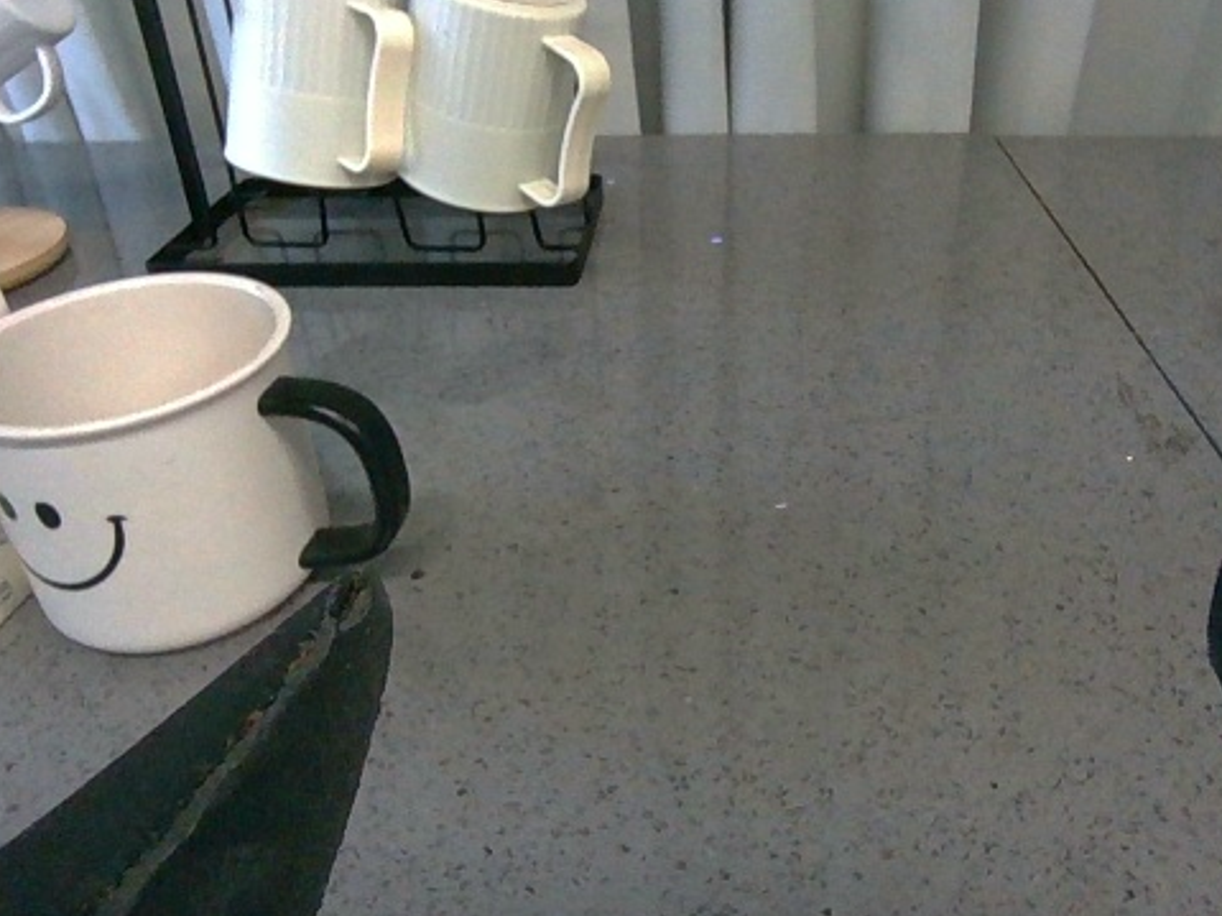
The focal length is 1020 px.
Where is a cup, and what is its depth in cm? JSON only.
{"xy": [128, 468], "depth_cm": 26.4}
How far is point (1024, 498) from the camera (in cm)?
36.3
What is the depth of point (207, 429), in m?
0.274
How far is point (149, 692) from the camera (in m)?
0.291
